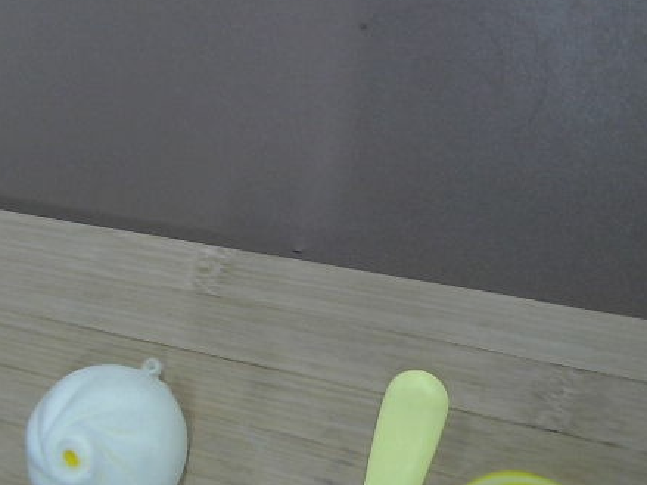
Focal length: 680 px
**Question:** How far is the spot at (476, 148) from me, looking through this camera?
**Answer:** about 26.4 cm

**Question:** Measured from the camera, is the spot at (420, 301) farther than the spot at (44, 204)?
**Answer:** no

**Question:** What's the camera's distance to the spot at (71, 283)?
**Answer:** about 27.6 cm

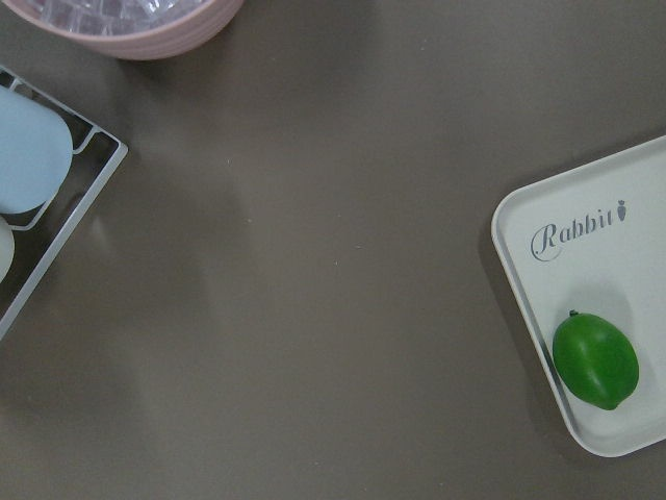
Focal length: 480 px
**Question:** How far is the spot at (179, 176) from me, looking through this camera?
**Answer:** about 40.1 cm

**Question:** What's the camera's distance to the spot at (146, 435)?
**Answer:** about 38.5 cm

